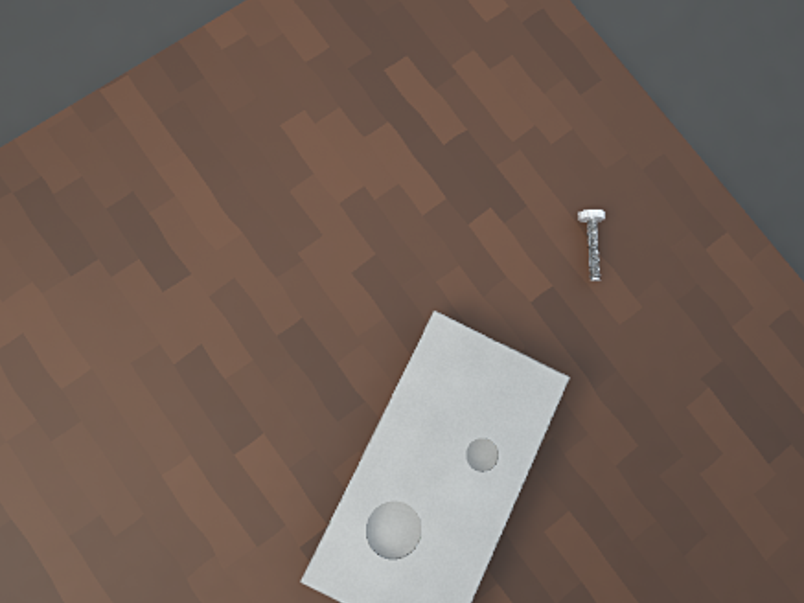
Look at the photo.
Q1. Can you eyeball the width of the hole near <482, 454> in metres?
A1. 0.011 metres

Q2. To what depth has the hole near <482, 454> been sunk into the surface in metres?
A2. 0.004 metres

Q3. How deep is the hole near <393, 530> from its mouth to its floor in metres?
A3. 0.004 metres

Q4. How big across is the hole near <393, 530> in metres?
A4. 0.018 metres

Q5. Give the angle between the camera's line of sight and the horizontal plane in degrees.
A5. 80°

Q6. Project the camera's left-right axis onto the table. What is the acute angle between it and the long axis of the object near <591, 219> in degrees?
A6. 90°

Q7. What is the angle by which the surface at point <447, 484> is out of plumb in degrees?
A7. 90°

